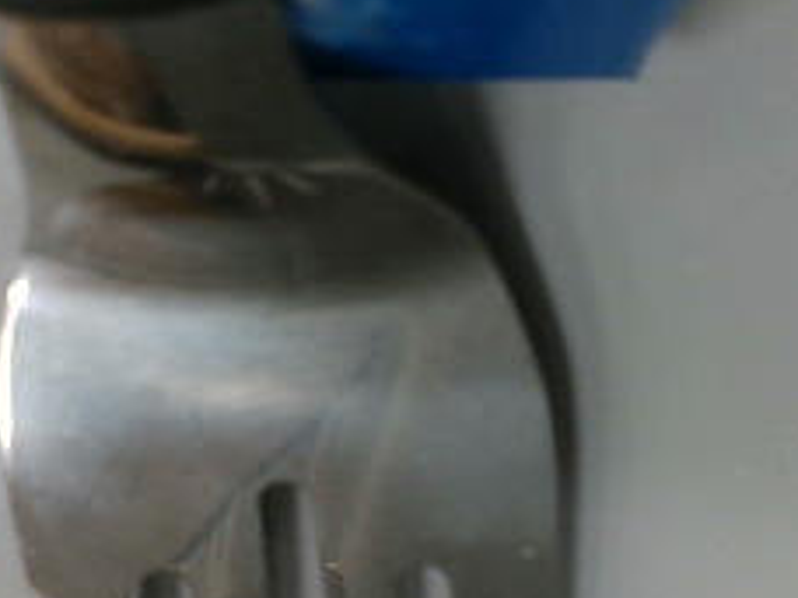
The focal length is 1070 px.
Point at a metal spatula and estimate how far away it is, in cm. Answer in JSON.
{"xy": [274, 410], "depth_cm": 8.0}
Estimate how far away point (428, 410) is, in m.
0.080
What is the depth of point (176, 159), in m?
0.068
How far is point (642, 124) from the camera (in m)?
0.076
